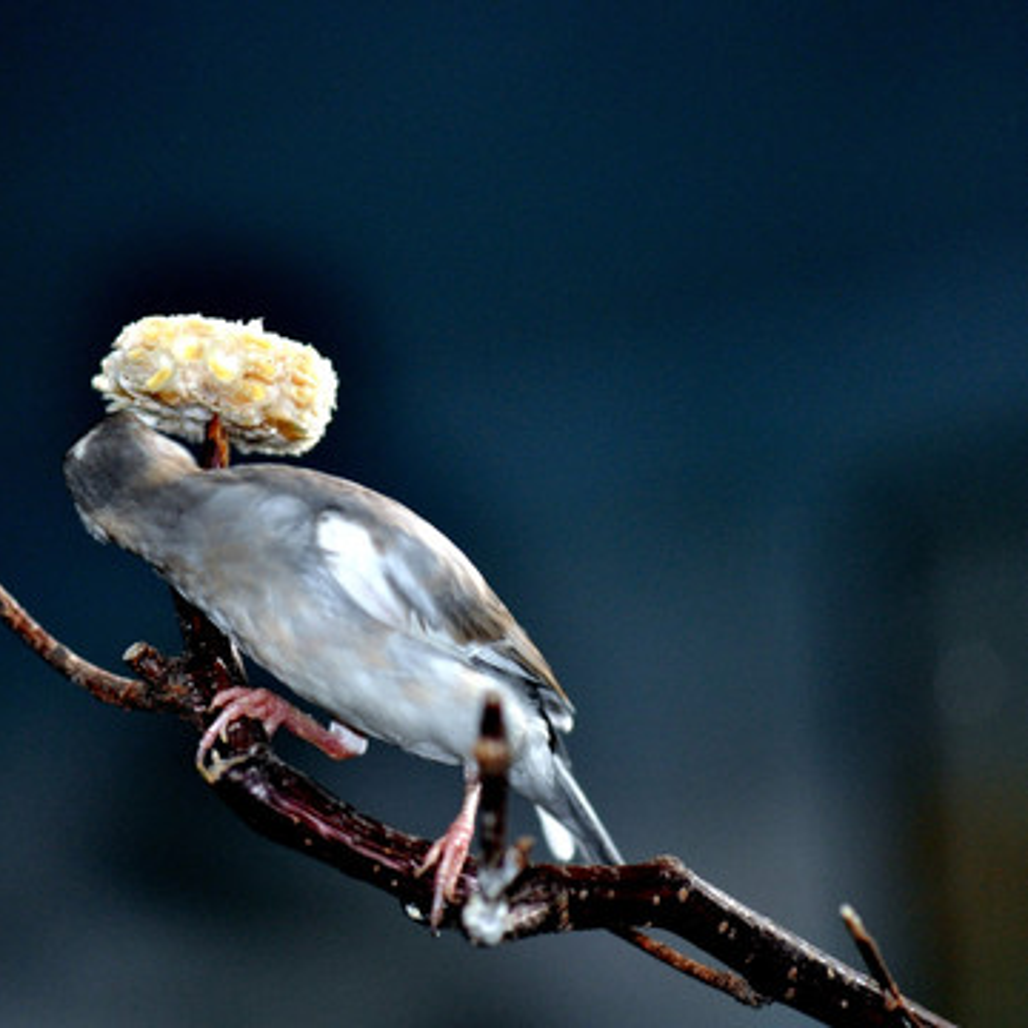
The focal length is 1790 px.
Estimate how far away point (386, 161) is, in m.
0.53
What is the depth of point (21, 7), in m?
0.53
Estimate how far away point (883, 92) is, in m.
0.52
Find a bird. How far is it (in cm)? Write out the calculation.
Pixel: (344, 618)
Opposite edges: (92, 429), (618, 852)
Apparent size = sqrt((618 - 92)**2 + (852 - 429)**2) = 675 px
Physical size ~ 14.2 cm
Distance = focal length * physical size / apparent size = 1790 * 14.2 / 675 = 37.7 cm
